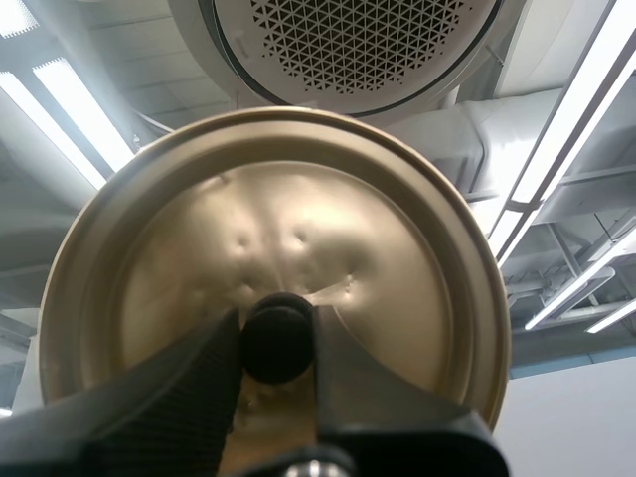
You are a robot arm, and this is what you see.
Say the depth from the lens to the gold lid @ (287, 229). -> The gold lid @ (287, 229) sits about 14.9 centimeters away.
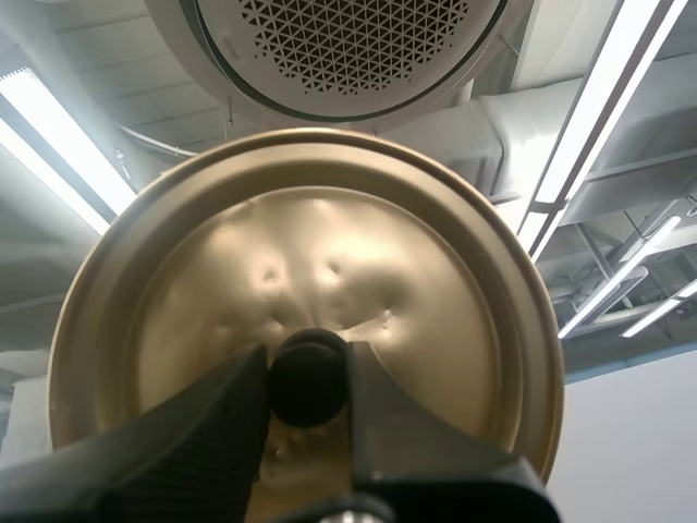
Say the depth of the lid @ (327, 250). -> The lid @ (327, 250) sits about 15.0 centimeters away.
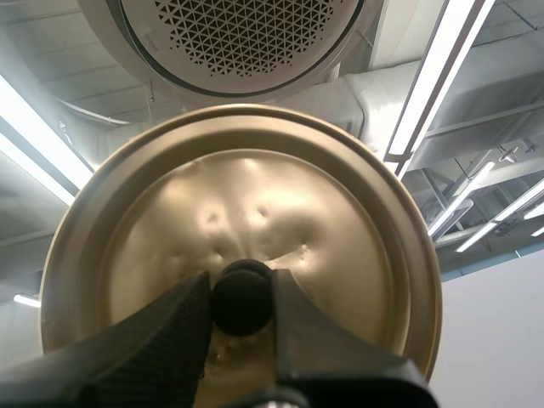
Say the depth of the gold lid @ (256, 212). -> The gold lid @ (256, 212) sits about 14.9 centimeters away.
